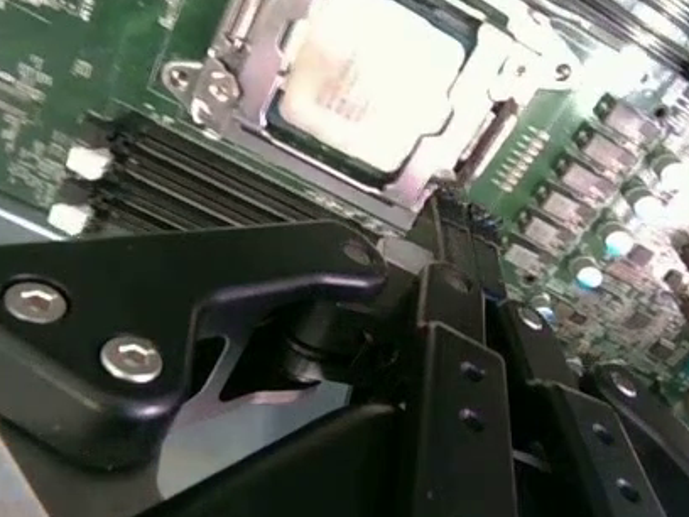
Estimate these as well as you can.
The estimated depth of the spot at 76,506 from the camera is 6.8 cm.
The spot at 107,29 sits 19.3 cm from the camera.
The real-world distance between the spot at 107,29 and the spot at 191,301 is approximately 13.6 cm.
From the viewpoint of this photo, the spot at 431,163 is 19.6 cm away.
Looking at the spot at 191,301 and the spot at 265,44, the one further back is the spot at 265,44.
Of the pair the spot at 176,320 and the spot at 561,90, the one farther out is the spot at 561,90.
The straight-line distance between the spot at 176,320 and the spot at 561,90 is 14.7 cm.
